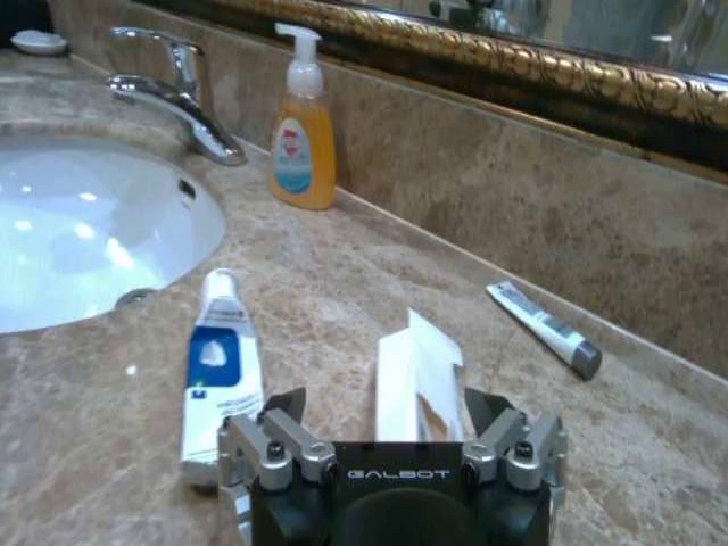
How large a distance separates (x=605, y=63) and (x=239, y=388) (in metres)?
0.38

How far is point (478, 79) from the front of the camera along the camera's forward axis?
1.339 ft

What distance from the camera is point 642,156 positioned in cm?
34.1

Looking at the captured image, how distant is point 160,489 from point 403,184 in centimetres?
37.1

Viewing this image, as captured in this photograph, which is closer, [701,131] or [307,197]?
[701,131]

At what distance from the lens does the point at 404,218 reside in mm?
490

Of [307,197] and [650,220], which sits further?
[307,197]

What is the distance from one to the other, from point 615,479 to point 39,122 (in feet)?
2.72

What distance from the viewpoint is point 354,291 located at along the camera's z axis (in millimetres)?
365

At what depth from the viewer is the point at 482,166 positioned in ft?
1.38

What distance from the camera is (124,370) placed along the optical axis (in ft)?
0.83

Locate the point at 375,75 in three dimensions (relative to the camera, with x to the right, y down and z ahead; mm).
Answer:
(12, -200, 480)

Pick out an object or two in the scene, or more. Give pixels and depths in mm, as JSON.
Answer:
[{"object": "white-and-blue packet", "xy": [216, 379], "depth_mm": 240}, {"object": "flat packet", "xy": [419, 377], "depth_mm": 243}]

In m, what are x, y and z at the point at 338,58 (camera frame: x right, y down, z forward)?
(-0.040, -0.231, 0.510)

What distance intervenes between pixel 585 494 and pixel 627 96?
0.27 m

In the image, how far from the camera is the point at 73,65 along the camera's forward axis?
86.1cm

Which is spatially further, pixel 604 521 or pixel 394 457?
pixel 604 521

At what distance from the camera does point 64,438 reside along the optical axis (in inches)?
8.36
